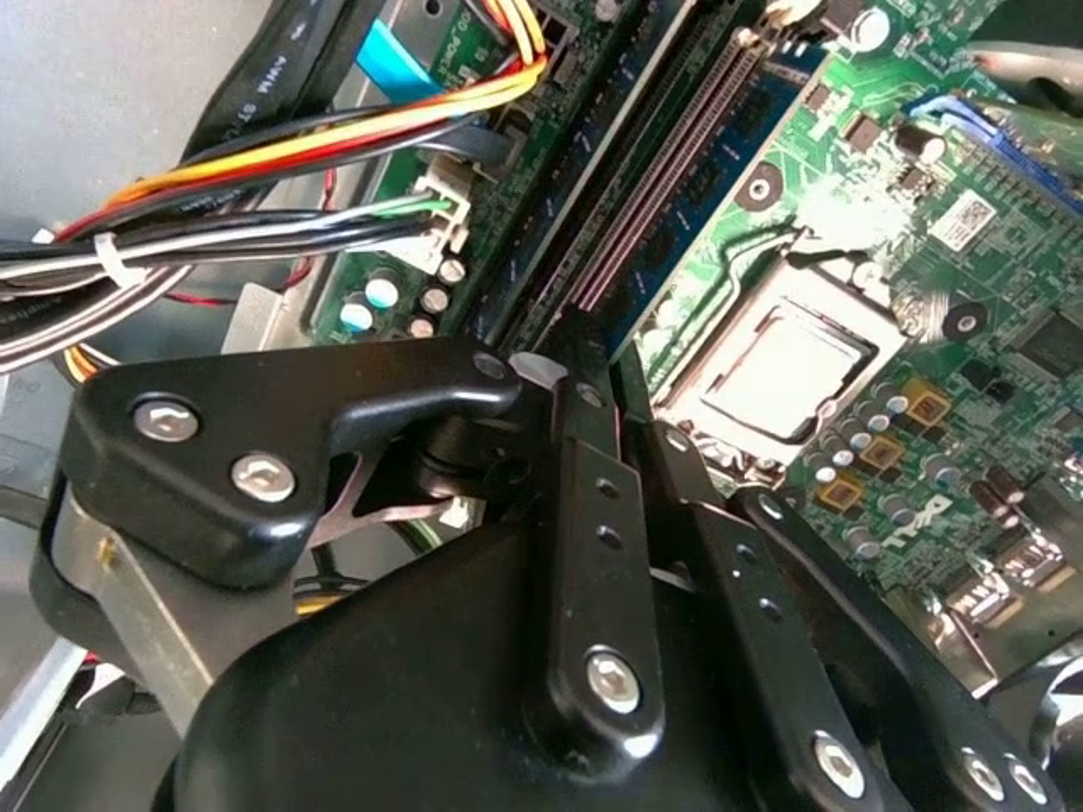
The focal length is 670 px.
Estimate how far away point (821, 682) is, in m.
0.08
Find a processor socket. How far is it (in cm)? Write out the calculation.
Pixel: (806, 342)
Edge pixels: (715, 439), (854, 289)
Size in the image = √((854 − 715)² + (439 − 289)²) = 205 px
Physical size ≈ 5.6 cm
Depth = focal length × physical size / size in the image = 670 × 5.6 / 205 = 18.3 cm
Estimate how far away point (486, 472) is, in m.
0.12
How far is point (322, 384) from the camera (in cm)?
9.2
